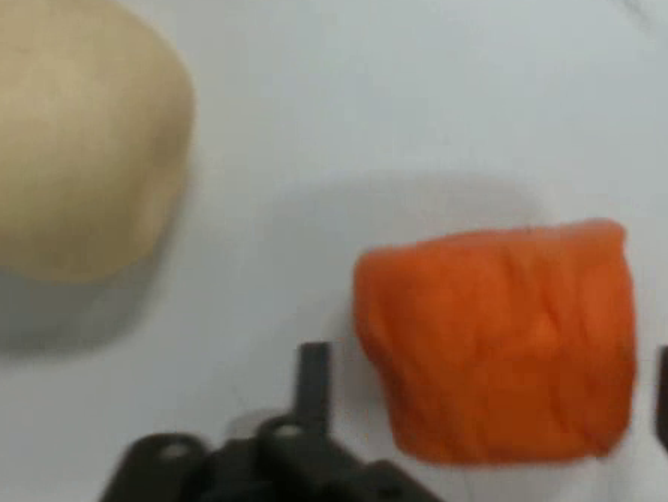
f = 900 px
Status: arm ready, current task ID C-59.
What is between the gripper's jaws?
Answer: An orange, blocky chunk
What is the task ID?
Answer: The task ID is C-59.
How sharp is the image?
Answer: Somewhat blurry and soft
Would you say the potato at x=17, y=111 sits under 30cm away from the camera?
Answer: Yes.
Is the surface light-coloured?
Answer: Yes, the surface is a pale greyish white.
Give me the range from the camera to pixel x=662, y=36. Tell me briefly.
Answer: Pixel x=662, y=36 has a depth from the camera of 24.2cm.
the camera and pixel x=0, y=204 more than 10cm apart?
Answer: Yes.
